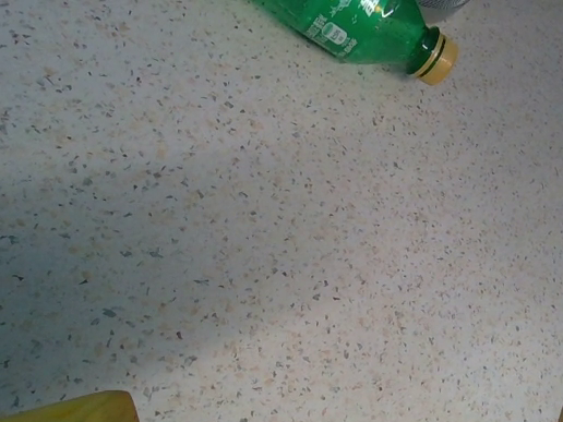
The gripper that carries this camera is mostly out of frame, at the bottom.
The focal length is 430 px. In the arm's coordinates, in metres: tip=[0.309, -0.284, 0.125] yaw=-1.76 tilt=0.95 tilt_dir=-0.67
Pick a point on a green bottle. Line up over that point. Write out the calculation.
Green bottle: pixel (357, 24)
Going straight down, the gripper lands at: (209, 412)
Error right in the picture ≈ 0.048 m
Error up in the picture ≈ 0.204 m
Picture right, in the arm's axes = (cos(yaw), sin(yaw)) = (cos(-1.76), sin(-1.76)) = (-0.188, -0.982)
Picture up, in the arm's axes = (-sin(yaw), cos(yaw)) = (0.982, -0.188)
Move = error right · picture right + error up · picture up = 0.048 · (-0.188, -0.982) + 0.204 · (0.982, -0.188) = (0.191, -0.085) m
New position = tip + move = (0.309, -0.284) + (0.191, -0.085) = (0.500, -0.369) m
Distance to move = √(0.191² + (-0.085)²) = 0.209 m
Lined up to begin with (within 0.02 m)? 0.209 ≥ 0.02, so no
